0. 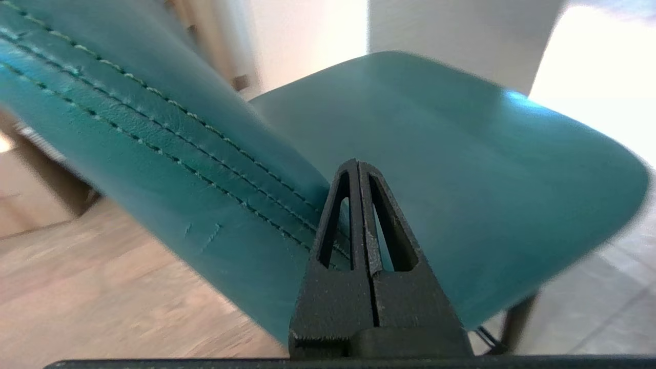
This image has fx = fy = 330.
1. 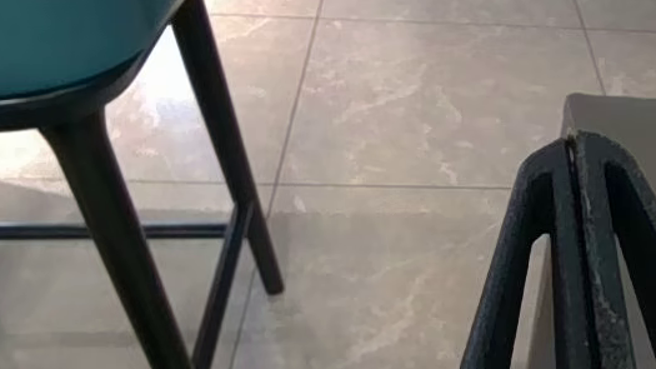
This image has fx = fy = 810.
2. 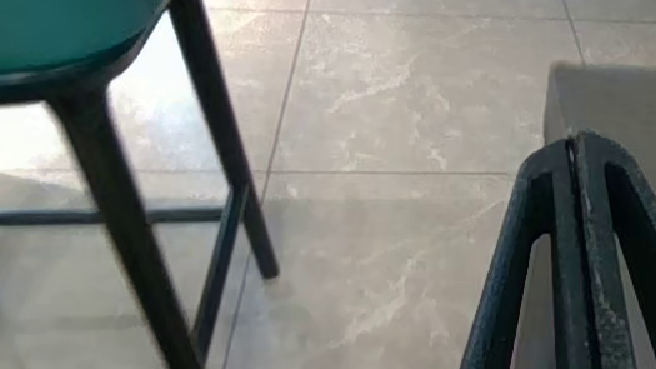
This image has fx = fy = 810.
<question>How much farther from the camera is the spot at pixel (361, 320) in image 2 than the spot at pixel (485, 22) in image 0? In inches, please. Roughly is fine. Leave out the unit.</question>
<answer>16</answer>
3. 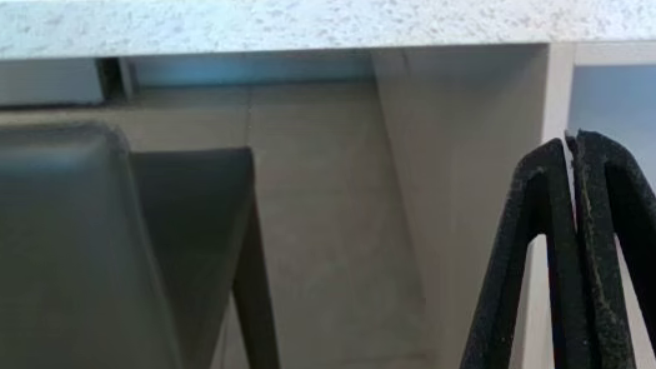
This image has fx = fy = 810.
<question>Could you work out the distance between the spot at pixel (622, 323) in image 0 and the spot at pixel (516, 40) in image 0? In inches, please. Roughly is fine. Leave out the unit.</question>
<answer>29</answer>
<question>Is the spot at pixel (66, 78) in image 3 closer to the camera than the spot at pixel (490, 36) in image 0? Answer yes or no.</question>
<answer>No.</answer>
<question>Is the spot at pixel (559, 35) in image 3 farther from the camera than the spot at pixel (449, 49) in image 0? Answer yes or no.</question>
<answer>No.</answer>
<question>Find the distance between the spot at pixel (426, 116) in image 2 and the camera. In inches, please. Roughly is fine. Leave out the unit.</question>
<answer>61</answer>
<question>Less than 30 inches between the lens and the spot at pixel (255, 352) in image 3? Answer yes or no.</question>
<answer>No.</answer>
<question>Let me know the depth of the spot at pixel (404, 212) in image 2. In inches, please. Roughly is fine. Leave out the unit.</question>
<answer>53</answer>
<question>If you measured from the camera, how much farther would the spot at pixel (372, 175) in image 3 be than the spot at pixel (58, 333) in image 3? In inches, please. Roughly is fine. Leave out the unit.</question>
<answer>58</answer>
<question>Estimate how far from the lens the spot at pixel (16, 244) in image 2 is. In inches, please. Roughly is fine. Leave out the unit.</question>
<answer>53</answer>
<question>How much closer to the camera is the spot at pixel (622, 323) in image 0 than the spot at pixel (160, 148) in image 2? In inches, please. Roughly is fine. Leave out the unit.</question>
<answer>29</answer>
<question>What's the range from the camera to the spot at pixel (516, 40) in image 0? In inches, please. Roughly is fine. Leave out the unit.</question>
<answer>33</answer>
